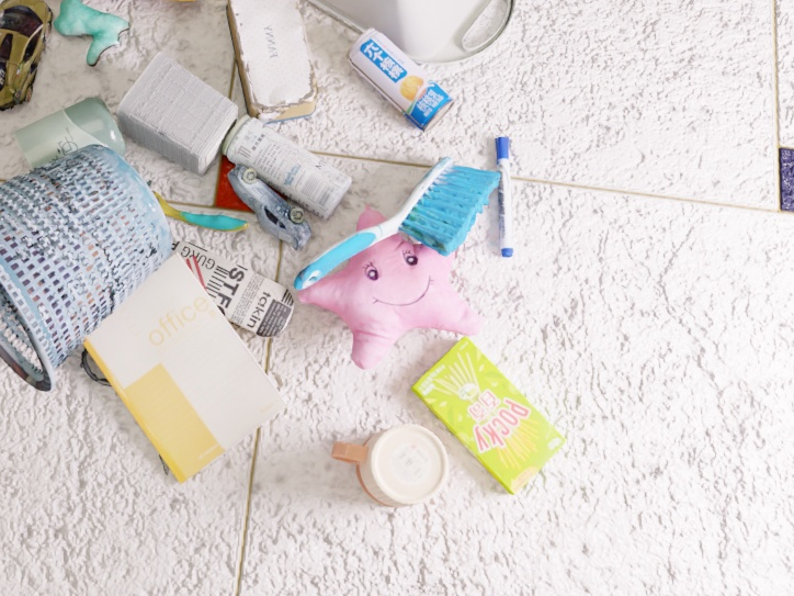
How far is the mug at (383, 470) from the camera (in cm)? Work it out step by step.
Opposite edges: (332, 456), (447, 456)
Real span across the view ≈ 12.0 cm
Span in the image = 447 − 332 = 115 px
Focal length ≈ 1010 px
Depth = focal length × real span / span in the image = 1010 × 12.0 / 115 = 105.4 cm
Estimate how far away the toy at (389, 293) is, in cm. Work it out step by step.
Opposite edges: (327, 310), (453, 256)
Real span across the view ≈ 15.2 cm
Span in the image = √((453 − 327)² + (310 − 256)²) = 137 px
Depth = focal length × real span / span in the image = 1010 × 15.2 / 137 = 112.1 cm
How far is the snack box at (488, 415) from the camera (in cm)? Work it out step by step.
Opposite edges: (437, 361), (540, 469)
Real span across the view ≈ 16.3 cm
Span in the image = √((540 − 437)² + (469 − 361)²) = 149 px
Depth = focal length × real span / span in the image = 1010 × 16.3 / 149 = 110.5 cm
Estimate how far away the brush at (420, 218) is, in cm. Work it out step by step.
Opposite edges: (297, 290), (455, 165)
Real span across the view ≈ 21.6 cm
Span in the image = √((455 − 297)² + (290 − 165)²) = 201 px
Depth = focal length × real span / span in the image = 1010 × 21.6 / 201 = 108.5 cm
